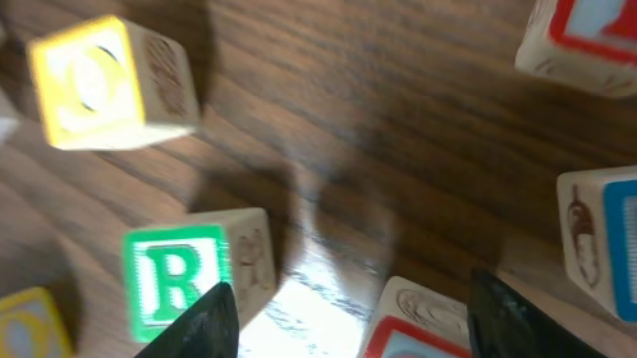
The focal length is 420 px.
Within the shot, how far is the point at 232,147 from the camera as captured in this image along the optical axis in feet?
0.446

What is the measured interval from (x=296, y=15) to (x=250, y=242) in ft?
0.231

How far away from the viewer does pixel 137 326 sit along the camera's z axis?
0.371 feet

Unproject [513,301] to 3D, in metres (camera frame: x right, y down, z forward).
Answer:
(0.036, 0.022, 0.075)

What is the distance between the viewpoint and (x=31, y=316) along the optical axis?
147 mm

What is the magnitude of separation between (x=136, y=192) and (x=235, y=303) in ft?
0.219

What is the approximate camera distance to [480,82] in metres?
0.116

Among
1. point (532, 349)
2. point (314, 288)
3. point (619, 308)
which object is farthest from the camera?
point (314, 288)

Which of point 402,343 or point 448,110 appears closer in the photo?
point 402,343

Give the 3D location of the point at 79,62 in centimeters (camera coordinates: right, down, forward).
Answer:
(-6.4, -3.1, 11.3)

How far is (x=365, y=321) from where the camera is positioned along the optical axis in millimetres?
129

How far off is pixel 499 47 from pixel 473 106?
0.060 ft

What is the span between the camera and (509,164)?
11.6 centimetres

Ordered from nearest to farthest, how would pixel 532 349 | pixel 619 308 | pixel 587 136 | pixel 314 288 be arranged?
pixel 532 349 < pixel 619 308 < pixel 587 136 < pixel 314 288

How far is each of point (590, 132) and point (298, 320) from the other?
103 mm

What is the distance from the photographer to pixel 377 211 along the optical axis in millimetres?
126

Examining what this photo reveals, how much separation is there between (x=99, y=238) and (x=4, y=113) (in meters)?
0.056

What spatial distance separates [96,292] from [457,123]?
0.135 m

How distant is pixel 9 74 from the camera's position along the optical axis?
15.5 centimetres

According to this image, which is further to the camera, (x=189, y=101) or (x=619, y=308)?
(x=189, y=101)

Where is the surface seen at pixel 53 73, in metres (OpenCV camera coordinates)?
(-0.072, -0.029, 0.115)

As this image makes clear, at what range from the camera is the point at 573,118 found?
4.36 inches

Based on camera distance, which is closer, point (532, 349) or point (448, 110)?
point (532, 349)
